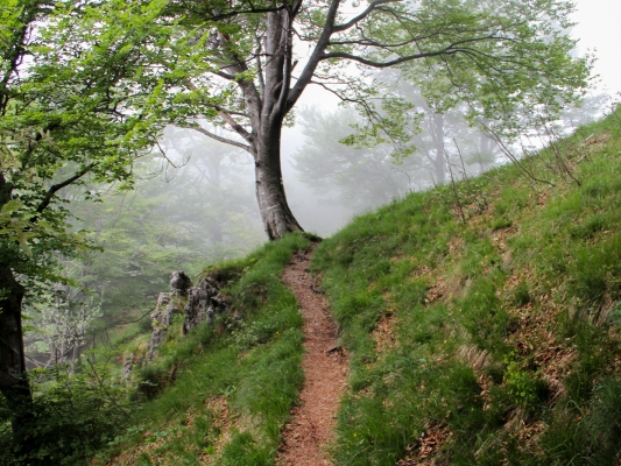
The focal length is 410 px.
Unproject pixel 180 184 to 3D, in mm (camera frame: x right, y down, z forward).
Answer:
(-13452, -4983, 42732)

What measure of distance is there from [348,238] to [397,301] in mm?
3152

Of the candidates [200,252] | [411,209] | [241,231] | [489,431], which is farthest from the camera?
[241,231]

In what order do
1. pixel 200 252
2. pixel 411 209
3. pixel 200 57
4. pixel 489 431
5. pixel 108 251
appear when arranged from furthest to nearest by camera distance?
pixel 200 252, pixel 108 251, pixel 411 209, pixel 200 57, pixel 489 431

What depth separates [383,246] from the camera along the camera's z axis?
7.80 meters

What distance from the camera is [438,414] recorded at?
3.46 meters

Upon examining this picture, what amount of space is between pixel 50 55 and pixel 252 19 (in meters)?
4.28

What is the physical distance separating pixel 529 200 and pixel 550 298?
2412 millimetres

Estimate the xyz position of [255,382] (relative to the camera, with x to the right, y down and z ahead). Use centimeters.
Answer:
(-72, 197, 544)

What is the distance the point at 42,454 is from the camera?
5.58 meters

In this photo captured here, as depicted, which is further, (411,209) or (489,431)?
(411,209)

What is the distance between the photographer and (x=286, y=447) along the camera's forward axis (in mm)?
4182

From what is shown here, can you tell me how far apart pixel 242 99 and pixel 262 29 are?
2.02m

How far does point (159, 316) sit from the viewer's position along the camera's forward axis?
34.5ft

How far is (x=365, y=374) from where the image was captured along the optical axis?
15.7 feet

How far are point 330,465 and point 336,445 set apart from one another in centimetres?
17

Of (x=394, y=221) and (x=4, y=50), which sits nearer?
(x=4, y=50)

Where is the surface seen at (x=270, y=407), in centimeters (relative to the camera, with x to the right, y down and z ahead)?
(-45, 199, 472)

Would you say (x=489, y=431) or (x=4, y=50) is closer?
(x=489, y=431)

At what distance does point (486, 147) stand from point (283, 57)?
32.9m

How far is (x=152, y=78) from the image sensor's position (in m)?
5.92

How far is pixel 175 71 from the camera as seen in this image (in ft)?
16.7

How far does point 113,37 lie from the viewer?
4989mm
